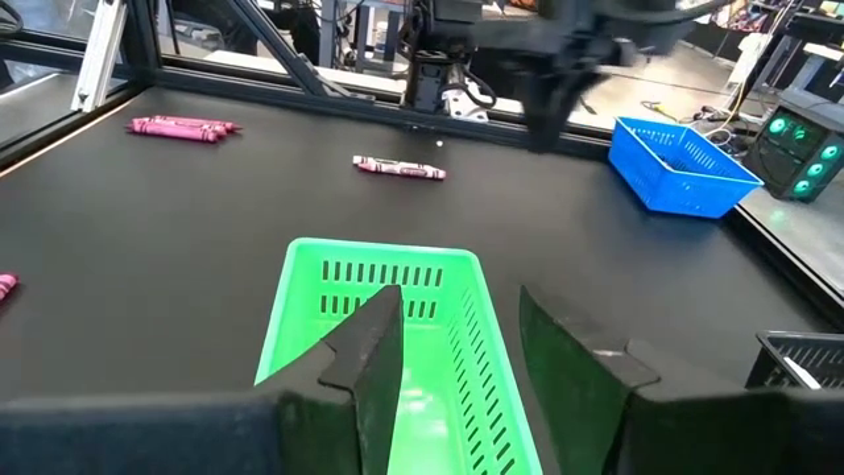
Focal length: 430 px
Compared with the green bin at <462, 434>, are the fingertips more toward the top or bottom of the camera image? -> Top.
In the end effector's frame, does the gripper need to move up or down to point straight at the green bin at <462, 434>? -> Down.
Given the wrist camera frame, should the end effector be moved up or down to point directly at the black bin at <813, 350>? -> Down.
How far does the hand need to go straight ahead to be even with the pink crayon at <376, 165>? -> Roughly 0.349 metres.
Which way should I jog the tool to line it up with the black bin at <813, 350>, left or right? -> Right.
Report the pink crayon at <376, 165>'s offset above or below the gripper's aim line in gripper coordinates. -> Down: 0.031 metres.
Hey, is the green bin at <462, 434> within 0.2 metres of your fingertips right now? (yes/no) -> Yes.
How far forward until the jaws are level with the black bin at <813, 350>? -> Roughly 0.125 metres.
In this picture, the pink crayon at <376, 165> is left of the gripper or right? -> Left.
